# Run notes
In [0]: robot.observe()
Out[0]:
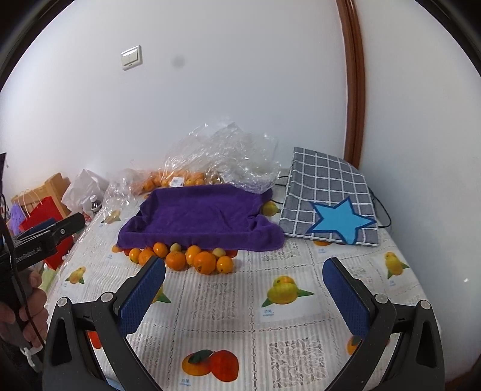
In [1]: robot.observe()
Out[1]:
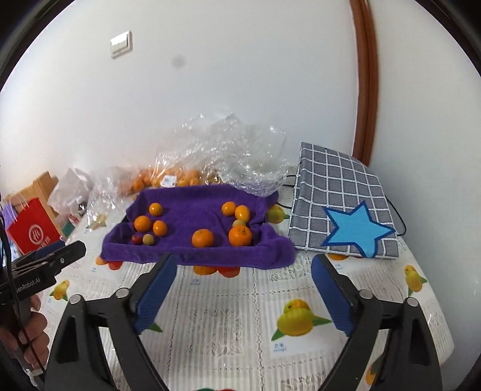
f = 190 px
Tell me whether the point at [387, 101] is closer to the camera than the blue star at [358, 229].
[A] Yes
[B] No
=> B
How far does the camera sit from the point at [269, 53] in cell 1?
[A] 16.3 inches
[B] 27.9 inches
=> A
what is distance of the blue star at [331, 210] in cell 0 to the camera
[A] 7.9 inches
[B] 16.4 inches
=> B
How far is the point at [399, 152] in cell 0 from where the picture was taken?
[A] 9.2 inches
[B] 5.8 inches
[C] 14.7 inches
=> C
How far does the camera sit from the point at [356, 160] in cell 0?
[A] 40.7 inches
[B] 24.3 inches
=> B
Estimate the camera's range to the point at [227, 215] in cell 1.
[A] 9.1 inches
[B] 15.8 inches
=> B
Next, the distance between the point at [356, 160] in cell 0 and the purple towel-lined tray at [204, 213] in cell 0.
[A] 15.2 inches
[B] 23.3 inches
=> B
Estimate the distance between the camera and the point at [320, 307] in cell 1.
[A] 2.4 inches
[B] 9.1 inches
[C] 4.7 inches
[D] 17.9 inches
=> B
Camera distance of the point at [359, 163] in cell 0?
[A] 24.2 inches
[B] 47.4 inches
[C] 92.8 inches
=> A
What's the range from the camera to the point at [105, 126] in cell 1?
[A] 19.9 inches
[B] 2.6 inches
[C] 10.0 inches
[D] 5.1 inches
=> A
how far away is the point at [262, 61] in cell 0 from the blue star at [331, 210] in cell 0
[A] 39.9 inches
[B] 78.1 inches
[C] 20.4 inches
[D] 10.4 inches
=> C
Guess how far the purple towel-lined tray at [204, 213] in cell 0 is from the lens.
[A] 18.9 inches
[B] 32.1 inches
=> A
